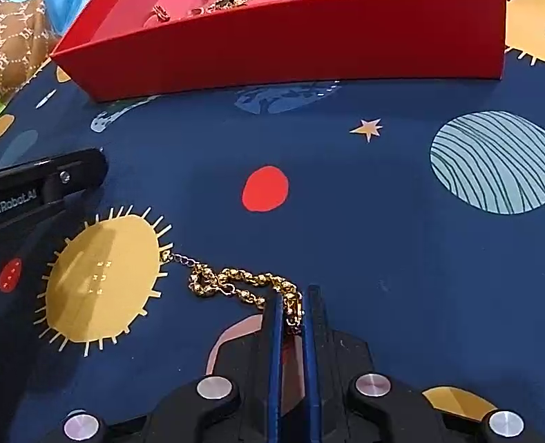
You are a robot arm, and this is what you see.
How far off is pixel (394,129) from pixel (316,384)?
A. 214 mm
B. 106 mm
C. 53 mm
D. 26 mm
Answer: B
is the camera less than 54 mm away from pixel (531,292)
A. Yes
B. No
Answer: B
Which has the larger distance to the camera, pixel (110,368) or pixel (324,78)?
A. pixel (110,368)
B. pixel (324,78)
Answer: B
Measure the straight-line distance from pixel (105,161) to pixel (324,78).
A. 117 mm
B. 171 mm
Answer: A
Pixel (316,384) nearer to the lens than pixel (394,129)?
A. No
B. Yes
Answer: B
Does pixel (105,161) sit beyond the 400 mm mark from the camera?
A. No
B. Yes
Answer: A
